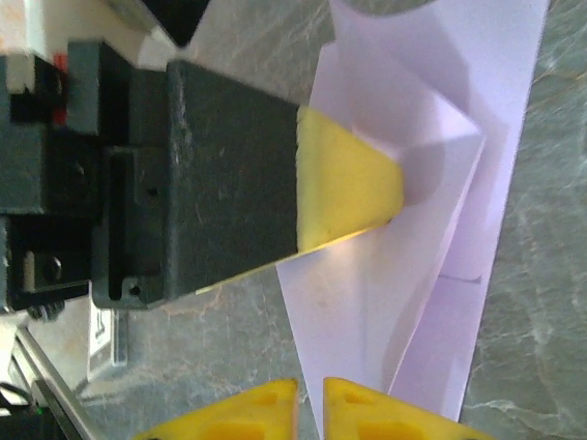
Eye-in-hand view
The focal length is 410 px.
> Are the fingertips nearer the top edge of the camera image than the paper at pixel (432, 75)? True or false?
False.
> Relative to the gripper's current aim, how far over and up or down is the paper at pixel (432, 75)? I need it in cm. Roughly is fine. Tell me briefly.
Slide 4 centimetres to the right and 6 centimetres up.
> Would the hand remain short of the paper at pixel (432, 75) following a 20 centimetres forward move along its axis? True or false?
False.
